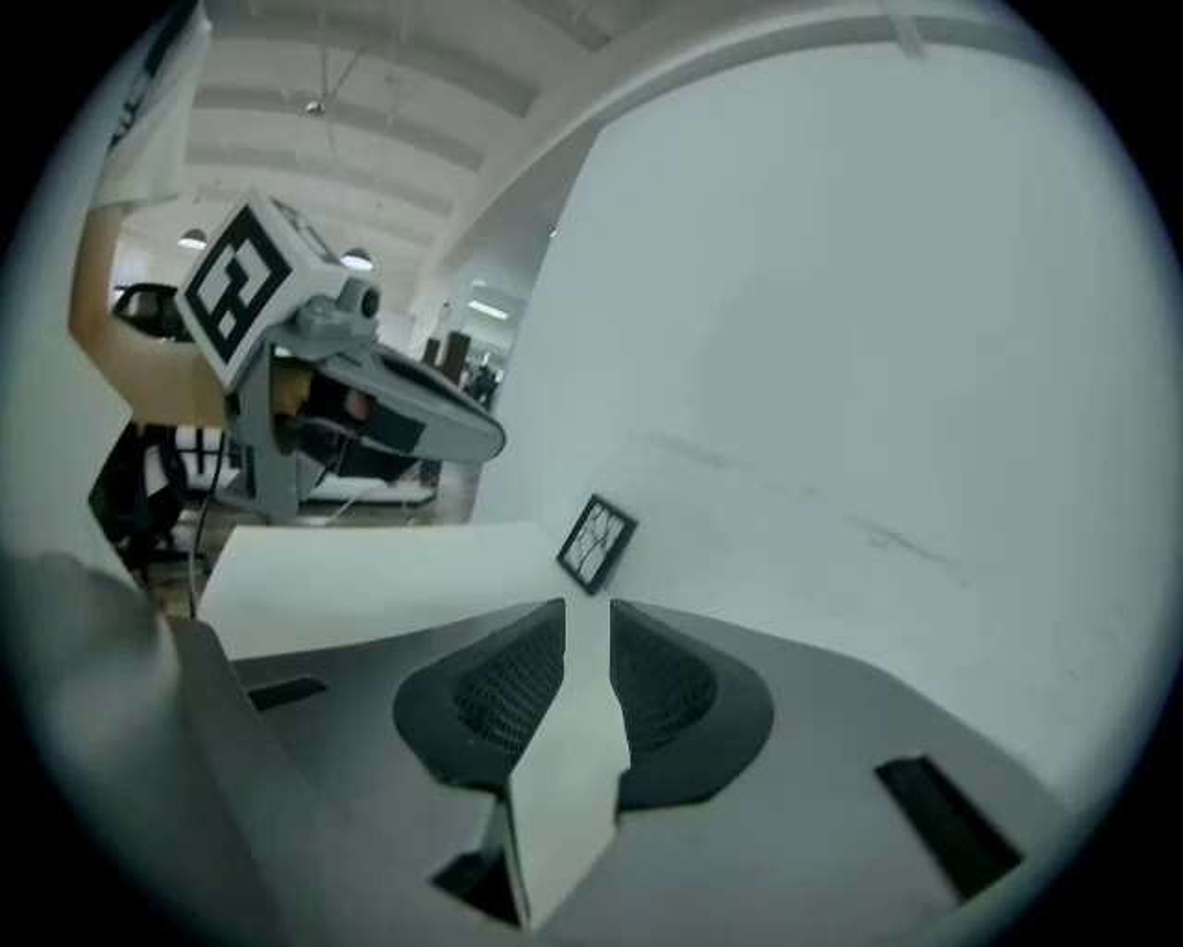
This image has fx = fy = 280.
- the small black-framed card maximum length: 15 cm.
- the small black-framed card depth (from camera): 48 cm.
